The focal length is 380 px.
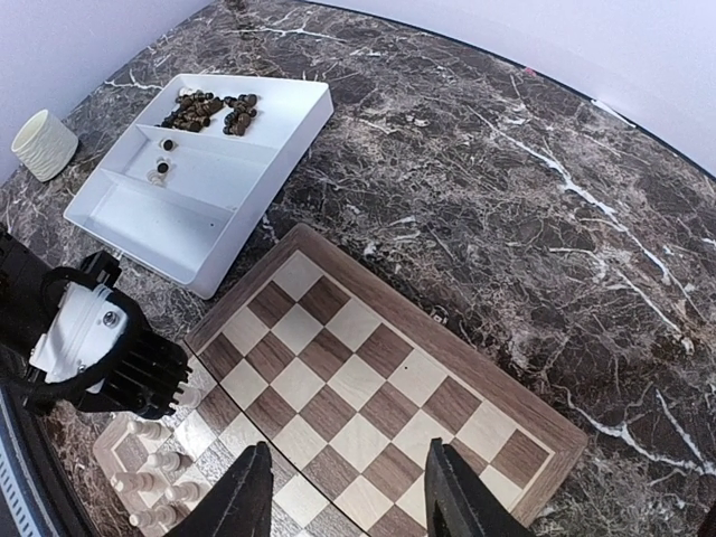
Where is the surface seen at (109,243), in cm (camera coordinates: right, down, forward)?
(-25.3, -2.8, 35.3)

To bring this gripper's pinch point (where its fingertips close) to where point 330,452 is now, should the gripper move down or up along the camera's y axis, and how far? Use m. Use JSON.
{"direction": "down", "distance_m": 0.072}

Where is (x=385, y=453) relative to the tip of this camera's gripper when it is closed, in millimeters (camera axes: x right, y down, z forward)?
(25, 70, 140)

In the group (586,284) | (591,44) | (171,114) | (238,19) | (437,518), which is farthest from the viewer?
(238,19)

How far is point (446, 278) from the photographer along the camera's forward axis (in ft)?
1.010

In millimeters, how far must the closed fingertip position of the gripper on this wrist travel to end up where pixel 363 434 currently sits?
160

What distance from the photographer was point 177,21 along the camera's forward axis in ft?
2.304

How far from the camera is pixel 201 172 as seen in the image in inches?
16.23

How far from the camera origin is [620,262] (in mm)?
283

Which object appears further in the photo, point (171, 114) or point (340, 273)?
point (171, 114)

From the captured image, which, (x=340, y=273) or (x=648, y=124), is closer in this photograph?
(x=340, y=273)

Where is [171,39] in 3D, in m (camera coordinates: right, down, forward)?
(-0.361, -0.471, 0.633)

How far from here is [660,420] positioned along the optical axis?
0.218m

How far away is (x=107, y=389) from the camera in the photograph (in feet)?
0.393

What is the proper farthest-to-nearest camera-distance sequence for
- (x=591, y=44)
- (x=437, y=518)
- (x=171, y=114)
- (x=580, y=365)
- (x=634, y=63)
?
(x=171, y=114) → (x=591, y=44) → (x=634, y=63) → (x=580, y=365) → (x=437, y=518)

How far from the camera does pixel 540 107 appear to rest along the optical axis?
0.375m

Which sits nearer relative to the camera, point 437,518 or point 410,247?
point 437,518

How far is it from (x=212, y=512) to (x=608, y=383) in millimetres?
296

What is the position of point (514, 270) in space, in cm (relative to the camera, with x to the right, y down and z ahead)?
(13.9, 0.1, 30.0)

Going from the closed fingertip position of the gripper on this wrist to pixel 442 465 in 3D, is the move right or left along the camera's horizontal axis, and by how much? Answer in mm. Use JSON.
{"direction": "right", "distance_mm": 22}

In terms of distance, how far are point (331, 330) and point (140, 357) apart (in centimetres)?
16.4

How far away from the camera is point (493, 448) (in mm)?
222

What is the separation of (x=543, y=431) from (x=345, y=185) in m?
0.277

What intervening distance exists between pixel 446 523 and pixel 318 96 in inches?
15.58

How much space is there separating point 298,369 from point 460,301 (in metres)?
0.137

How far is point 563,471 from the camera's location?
0.204 m
